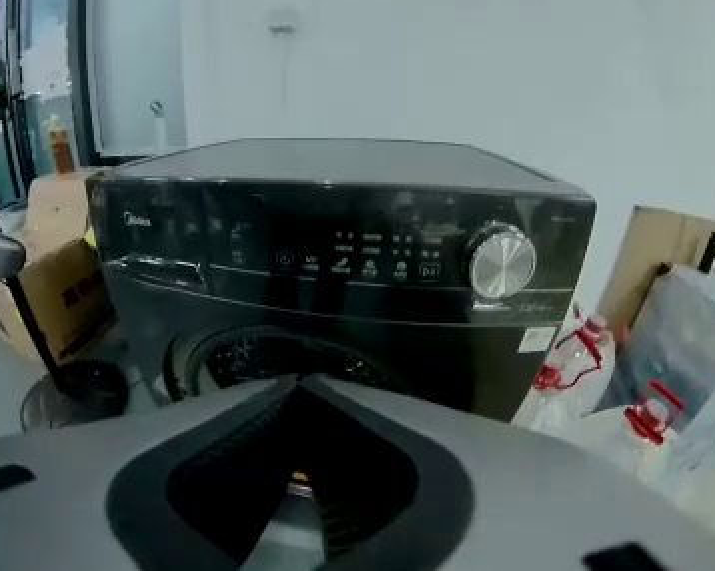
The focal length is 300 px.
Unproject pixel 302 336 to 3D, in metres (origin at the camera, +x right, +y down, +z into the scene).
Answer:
(-0.058, 0.056, 0.326)

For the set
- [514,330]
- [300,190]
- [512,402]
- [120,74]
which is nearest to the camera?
[300,190]

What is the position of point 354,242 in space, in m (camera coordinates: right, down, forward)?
(-0.002, -0.037, 0.263)

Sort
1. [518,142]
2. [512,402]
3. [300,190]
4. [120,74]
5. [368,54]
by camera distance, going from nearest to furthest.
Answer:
[300,190], [512,402], [368,54], [518,142], [120,74]

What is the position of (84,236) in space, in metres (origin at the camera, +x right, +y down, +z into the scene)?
(-0.984, -0.143, 0.819)

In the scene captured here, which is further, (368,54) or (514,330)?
(368,54)

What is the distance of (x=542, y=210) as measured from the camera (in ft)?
0.80

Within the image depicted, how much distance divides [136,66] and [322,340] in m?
1.69

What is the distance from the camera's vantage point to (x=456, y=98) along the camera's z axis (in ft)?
2.62

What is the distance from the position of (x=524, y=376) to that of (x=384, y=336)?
0.593ft

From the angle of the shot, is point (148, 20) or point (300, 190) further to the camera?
point (148, 20)

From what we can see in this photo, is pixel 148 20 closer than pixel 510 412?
No

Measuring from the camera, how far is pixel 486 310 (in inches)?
11.56

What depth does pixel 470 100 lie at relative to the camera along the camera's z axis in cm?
80.0

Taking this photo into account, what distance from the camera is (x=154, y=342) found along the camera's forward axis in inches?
15.19

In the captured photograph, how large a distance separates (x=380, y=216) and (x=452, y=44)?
0.83 m

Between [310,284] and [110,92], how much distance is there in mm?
1811

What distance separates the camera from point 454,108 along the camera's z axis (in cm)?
81.6

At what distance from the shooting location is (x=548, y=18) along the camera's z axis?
63.9 centimetres

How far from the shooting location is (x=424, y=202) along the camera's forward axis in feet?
0.80

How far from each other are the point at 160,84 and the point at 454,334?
163.5 centimetres

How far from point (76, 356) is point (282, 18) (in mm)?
1514

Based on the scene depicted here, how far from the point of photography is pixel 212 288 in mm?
306
